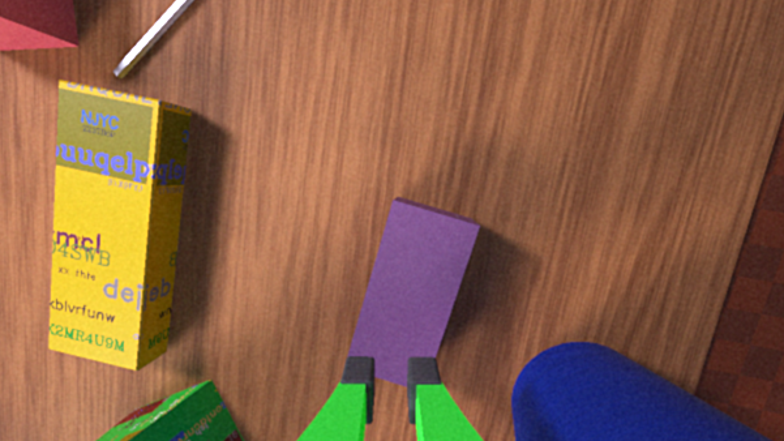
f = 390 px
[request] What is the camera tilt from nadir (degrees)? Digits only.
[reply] 8
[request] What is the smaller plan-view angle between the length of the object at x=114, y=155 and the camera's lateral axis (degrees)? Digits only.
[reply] 78
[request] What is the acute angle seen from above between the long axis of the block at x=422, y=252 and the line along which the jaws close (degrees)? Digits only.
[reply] 74
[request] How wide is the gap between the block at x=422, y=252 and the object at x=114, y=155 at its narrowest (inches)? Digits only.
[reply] 4
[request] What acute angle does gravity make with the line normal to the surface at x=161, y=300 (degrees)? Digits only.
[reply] 90
